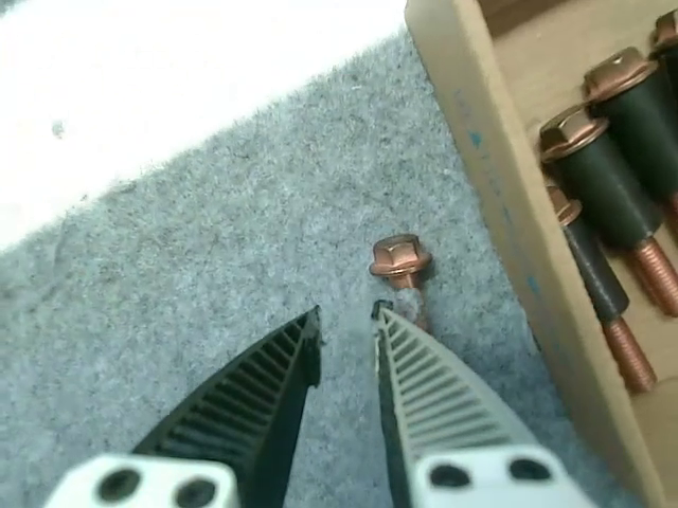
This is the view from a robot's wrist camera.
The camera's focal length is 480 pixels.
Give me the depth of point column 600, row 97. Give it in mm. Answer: 155 mm.
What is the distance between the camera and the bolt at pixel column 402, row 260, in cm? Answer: 16.0 cm.
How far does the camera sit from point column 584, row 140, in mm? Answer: 150 mm.
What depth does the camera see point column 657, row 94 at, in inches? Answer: 5.9 in.
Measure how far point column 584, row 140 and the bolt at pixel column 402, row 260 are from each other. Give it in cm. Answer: 6.8 cm.
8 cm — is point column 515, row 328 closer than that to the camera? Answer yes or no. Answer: No.
